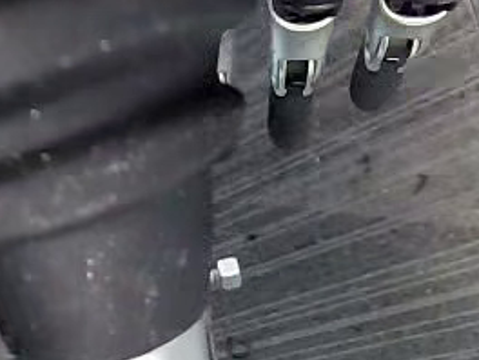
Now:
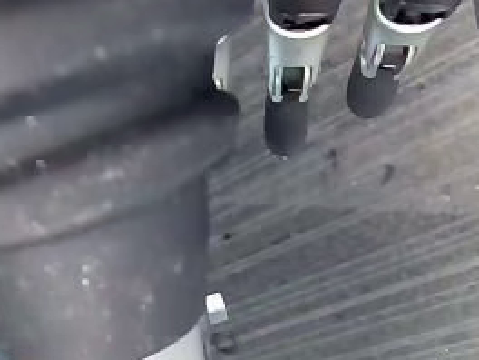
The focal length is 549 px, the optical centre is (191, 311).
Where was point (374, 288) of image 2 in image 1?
[396, 301]
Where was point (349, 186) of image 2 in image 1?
[380, 194]
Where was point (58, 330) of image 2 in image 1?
on the gripper
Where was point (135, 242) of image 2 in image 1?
on the gripper
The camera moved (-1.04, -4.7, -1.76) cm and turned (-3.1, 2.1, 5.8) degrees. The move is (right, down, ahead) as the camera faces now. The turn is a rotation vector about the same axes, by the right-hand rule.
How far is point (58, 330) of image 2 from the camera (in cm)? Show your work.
Match in image 1: it moves with the camera, so can't triangulate
Depth by eye ~ 6.2 cm
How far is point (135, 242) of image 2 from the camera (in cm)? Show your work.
Match in image 1: it moves with the camera, so can't triangulate
Depth by eye ~ 5.8 cm
